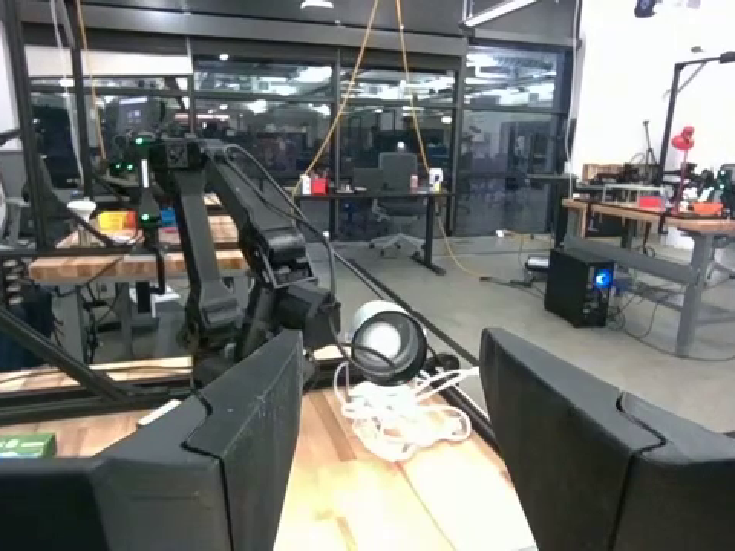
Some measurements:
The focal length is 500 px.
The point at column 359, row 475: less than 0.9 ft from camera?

nope

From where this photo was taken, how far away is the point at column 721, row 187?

10 ft

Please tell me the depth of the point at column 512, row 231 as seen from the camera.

18 ft

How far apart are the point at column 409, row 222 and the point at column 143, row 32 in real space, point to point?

10 ft

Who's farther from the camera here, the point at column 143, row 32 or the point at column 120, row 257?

the point at column 143, row 32

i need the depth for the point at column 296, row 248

2 ft

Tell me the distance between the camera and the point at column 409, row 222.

17 ft

